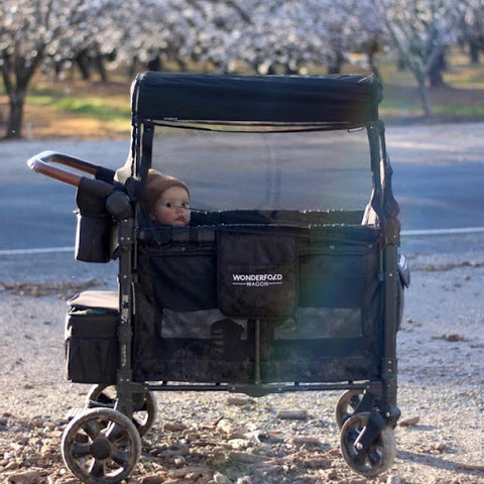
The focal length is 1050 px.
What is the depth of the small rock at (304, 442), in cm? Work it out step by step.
Edges: (290, 441), (321, 443)
Real size ≈ 14.7 cm
Size in the image = √((321 - 290)² + (443 - 441)²) = 31 px
Depth = focal length × real size / size in the image = 1050 × 14.7 / 31 = 497.9 cm
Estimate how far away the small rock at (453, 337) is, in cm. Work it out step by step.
Edges: (445, 337), (462, 337)
Real size ≈ 11.3 cm
Size in the image = 462 - 445 = 17 px
Depth = focal length × real size / size in the image = 1050 × 11.3 / 17 = 697.9 cm
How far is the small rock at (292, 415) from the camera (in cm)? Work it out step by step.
Edges: (276, 415), (308, 415)
Real size ≈ 16.2 cm
Size in the image = 308 - 276 = 32 px
Depth = focal length × real size / size in the image = 1050 × 16.2 / 32 = 531.6 cm
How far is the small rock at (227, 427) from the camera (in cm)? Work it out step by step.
Edges: (218, 421), (235, 431)
Real size ≈ 9.7 cm
Size in the image = √((235 - 218)² + (431 - 421)²) = 20 px
Depth = focal length × real size / size in the image = 1050 × 9.7 / 20 = 509.2 cm
